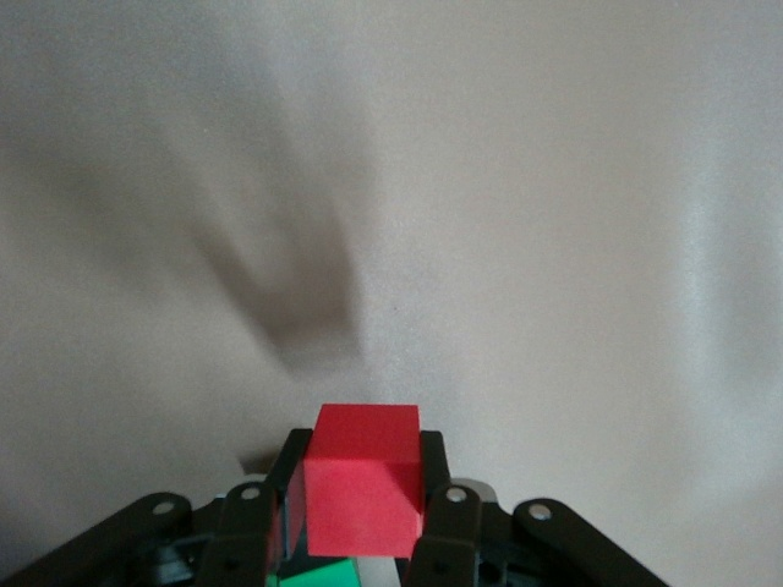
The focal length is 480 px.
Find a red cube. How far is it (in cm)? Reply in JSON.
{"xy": [362, 459], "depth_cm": 14.0}
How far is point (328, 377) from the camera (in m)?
0.22
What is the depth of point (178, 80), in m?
0.17
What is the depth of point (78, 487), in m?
0.21
